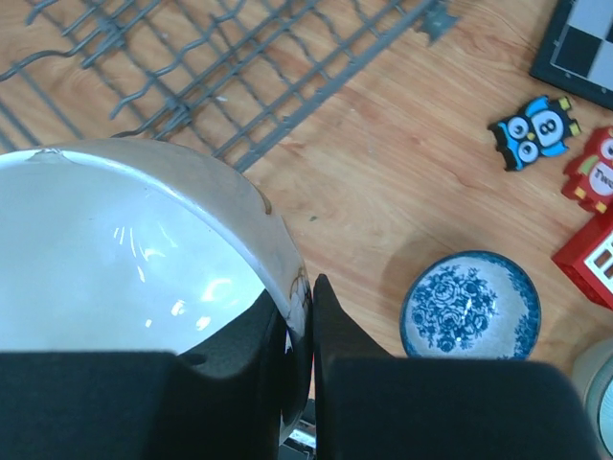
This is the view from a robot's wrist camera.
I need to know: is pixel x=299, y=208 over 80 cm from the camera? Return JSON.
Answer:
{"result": false}
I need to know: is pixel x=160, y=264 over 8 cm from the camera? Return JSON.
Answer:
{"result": true}
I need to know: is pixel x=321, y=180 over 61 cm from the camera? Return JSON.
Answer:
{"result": false}
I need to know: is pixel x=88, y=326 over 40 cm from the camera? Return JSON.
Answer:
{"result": false}
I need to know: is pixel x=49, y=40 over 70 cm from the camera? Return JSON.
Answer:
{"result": false}
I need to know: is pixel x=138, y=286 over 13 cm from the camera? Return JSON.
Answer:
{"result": true}
